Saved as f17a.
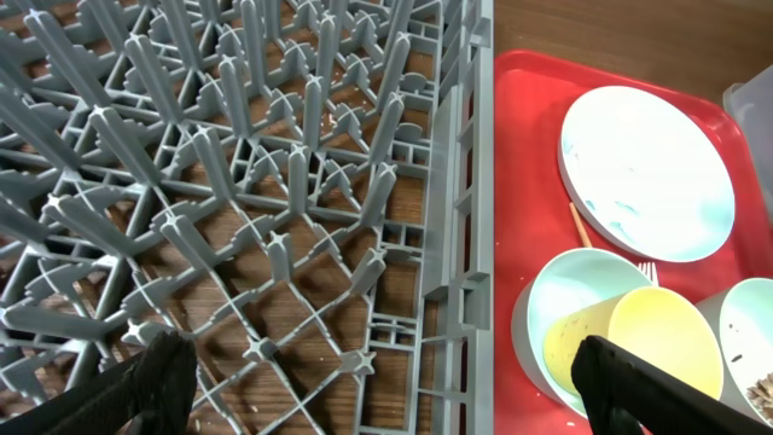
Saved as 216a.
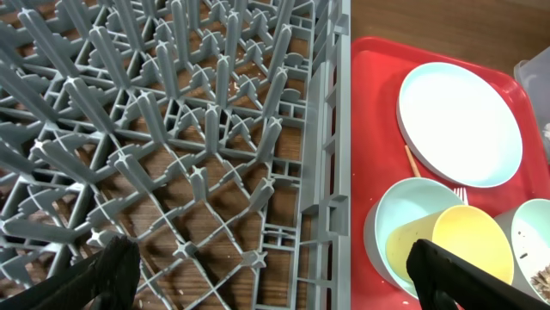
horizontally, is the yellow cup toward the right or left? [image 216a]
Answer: right
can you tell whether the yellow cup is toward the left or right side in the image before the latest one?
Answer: right
